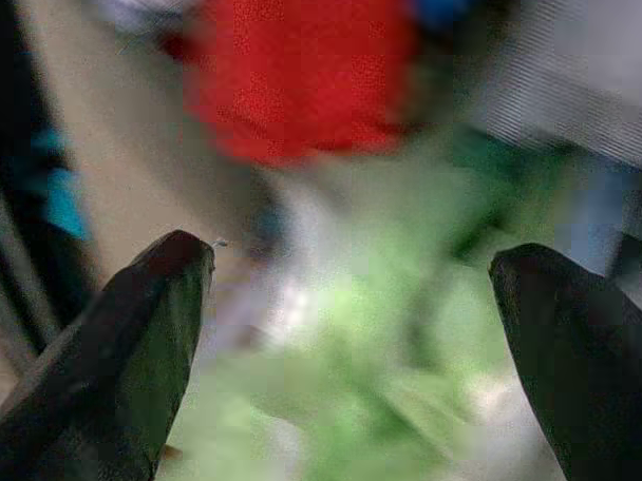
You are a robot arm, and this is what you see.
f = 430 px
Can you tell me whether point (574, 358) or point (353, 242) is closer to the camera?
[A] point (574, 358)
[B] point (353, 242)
[A]
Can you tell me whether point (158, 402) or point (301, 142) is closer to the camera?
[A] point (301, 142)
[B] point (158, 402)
[B]
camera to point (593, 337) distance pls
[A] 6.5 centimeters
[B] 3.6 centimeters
[A]
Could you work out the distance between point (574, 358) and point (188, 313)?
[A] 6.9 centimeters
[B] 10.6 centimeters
[A]
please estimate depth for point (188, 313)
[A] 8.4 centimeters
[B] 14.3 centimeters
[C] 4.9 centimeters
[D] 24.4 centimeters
[A]
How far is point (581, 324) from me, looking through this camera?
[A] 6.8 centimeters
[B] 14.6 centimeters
[A]
